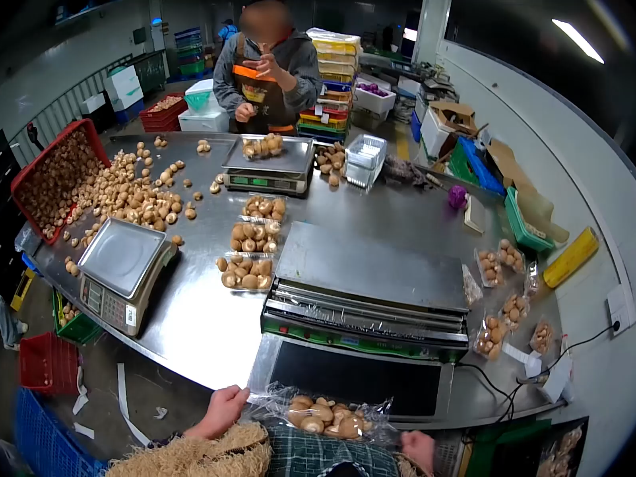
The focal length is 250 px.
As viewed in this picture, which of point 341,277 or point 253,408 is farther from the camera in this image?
point 341,277

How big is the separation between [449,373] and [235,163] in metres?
0.995

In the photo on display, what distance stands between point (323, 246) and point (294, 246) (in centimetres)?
7.2

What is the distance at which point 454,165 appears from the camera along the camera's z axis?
4.693 ft

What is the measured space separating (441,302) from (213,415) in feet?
1.804

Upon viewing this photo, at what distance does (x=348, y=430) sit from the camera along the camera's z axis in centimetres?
33.2

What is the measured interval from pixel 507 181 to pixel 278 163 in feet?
3.831

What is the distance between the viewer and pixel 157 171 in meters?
1.071

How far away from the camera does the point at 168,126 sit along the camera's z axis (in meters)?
2.052

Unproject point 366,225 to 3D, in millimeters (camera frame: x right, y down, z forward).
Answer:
(174, -46, 870)

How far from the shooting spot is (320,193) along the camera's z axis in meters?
0.967

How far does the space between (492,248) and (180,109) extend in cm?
286.1

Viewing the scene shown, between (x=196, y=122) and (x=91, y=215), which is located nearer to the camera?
(x=91, y=215)

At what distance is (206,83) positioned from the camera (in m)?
1.890

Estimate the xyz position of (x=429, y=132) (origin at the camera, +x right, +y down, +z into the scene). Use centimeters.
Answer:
(106.4, -101.4, 199.9)

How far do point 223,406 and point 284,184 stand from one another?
750 mm

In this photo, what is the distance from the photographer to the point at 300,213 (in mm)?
918

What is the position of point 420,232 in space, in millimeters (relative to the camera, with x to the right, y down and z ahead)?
(391, -26, 870)

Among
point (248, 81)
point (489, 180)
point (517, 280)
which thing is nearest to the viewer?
point (517, 280)

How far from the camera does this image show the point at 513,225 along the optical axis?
91.6cm

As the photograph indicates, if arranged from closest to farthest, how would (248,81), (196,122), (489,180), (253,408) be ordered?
1. (253,408)
2. (248,81)
3. (489,180)
4. (196,122)

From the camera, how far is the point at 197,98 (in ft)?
5.978
